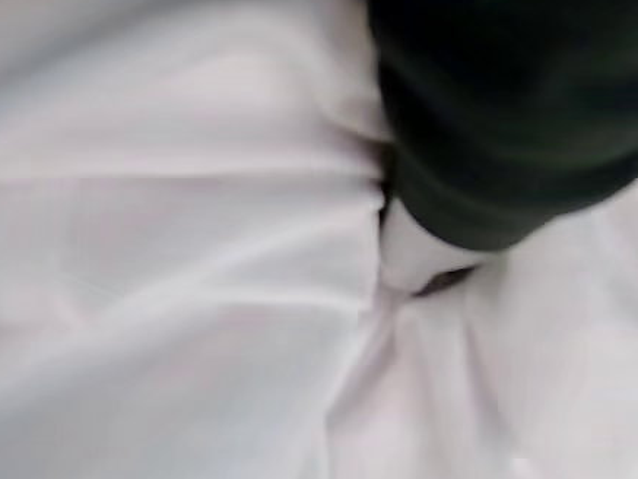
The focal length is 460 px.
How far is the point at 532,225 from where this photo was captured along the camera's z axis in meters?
0.10

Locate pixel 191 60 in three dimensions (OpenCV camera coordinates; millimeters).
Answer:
(-23, -33, 87)

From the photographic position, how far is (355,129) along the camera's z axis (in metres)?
0.10

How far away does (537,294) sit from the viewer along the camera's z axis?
0.388ft

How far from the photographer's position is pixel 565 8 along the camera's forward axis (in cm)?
6.4

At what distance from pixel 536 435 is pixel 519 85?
0.10 metres

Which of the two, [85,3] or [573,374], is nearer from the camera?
[85,3]

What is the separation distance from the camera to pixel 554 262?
0.380 feet

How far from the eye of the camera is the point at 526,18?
0.07 m

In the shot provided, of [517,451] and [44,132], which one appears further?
[517,451]

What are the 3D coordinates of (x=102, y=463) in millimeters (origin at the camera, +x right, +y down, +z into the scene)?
(-48, 50, 99)

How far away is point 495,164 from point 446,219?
0.057 ft

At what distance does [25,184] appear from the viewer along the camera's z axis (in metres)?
0.09

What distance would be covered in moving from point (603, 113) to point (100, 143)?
0.09 m

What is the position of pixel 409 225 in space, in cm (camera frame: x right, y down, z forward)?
(2.1, -0.3, 10.7)

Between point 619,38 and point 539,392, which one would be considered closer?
point 619,38

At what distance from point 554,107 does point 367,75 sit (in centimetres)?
3.6

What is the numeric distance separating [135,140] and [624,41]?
8.3 cm

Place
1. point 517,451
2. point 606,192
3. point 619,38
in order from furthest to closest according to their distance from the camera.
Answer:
1. point 517,451
2. point 606,192
3. point 619,38

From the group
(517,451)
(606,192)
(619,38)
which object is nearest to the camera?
(619,38)

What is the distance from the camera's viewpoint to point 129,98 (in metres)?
0.09

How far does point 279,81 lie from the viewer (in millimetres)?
93
